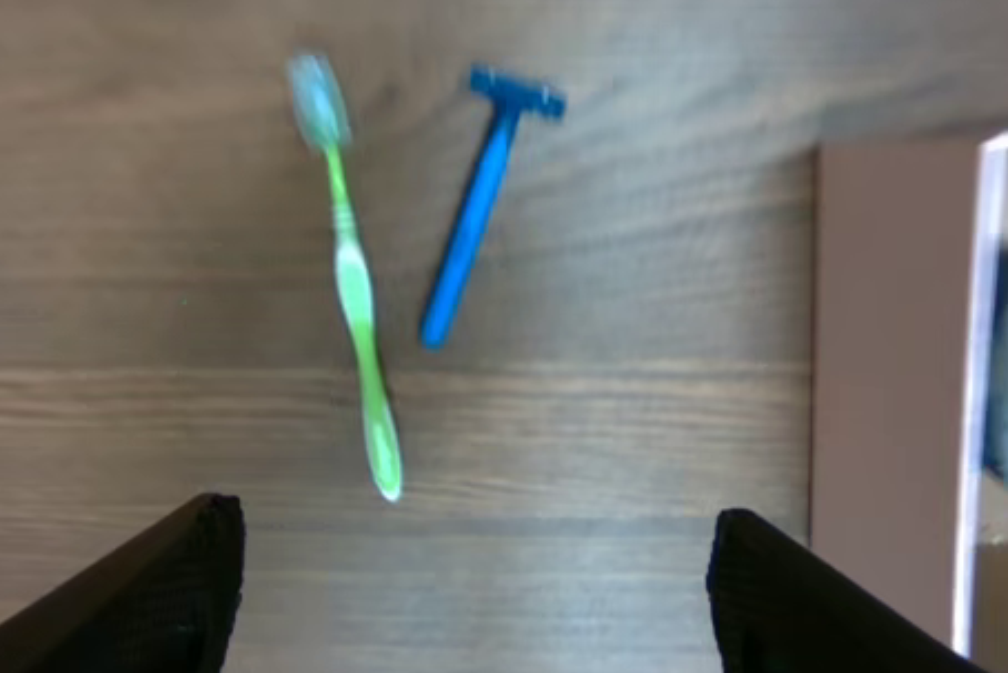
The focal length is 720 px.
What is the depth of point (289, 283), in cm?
30.8
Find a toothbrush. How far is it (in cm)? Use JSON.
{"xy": [320, 109], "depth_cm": 27.4}
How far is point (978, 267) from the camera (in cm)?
20.3
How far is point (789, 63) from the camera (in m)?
0.291
